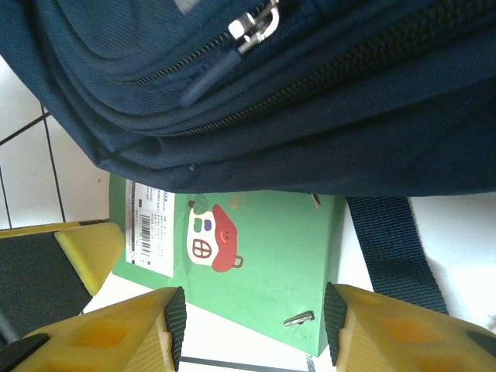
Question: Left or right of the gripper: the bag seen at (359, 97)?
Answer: Right

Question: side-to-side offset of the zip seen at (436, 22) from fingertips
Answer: Right: 3.7 cm

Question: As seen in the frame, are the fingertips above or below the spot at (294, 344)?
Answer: Above

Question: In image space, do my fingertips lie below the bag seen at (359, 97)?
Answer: Yes

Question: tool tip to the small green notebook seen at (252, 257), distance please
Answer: Approximately 5.6 cm

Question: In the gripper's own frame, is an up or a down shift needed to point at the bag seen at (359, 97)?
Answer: Up

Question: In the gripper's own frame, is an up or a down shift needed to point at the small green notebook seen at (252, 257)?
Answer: Down

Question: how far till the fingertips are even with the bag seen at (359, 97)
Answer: Approximately 1.0 cm

